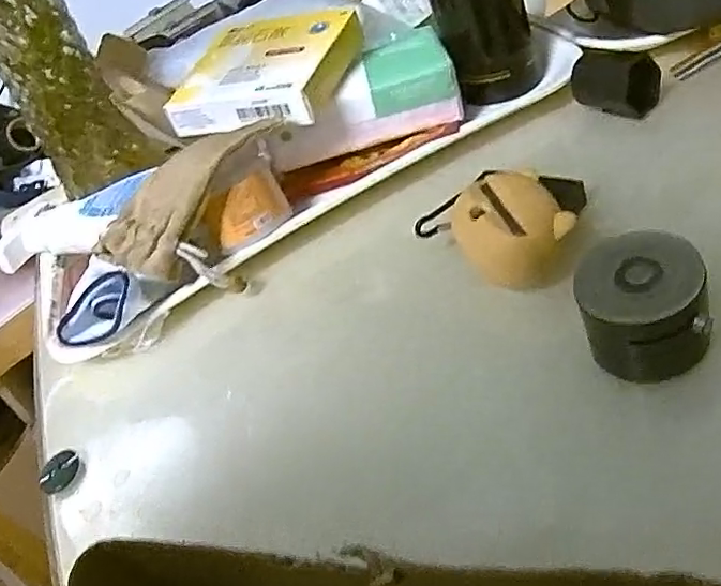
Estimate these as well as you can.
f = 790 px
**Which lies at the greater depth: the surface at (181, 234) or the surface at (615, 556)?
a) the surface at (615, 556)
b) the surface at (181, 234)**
b

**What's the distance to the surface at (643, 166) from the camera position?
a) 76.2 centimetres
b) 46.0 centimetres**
b

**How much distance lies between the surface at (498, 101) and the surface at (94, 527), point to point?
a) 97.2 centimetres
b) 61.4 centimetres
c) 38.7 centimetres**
c

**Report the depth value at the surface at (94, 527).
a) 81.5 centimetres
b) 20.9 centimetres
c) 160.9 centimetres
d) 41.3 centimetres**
d

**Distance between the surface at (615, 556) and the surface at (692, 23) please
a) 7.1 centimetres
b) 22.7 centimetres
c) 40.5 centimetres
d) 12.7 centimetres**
c

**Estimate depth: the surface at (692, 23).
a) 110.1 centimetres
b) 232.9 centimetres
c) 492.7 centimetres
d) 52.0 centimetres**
d

